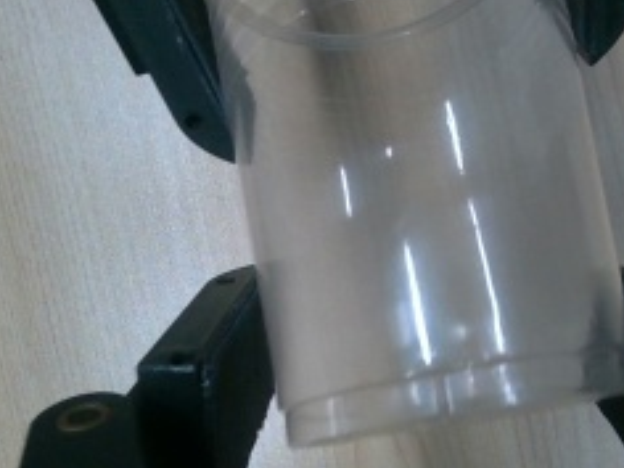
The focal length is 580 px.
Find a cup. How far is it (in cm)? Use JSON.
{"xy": [400, 67], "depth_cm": 7.4}
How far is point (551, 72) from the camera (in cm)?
9.2
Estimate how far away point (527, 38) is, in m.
0.087
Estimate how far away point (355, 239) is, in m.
0.076
